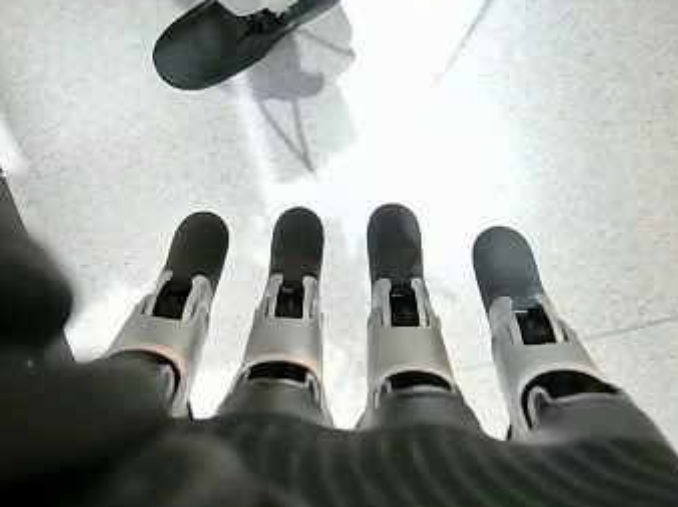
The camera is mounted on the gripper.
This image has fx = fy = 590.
Seen from the camera, the spot at pixel [227, 175] lies at a depth of 55.1 centimeters.
Taking depth into account, the spot at pixel [301, 75] and the spot at pixel [552, 171] are 24.4 centimeters apart.
The real-world distance between the spot at pixel [342, 239] and the spot at pixel [548, 43] is approximately 25.1 centimeters.
The spot at pixel [548, 43] appears at a camera distance of 53.6 centimeters.
From the lens, the spot at pixel [474, 19] is about 52.9 centimeters away.
The spot at pixel [335, 361] has a depth from the camera of 58.6 centimeters.
Looking through the camera, the spot at pixel [342, 239] is about 56.1 centimeters away.
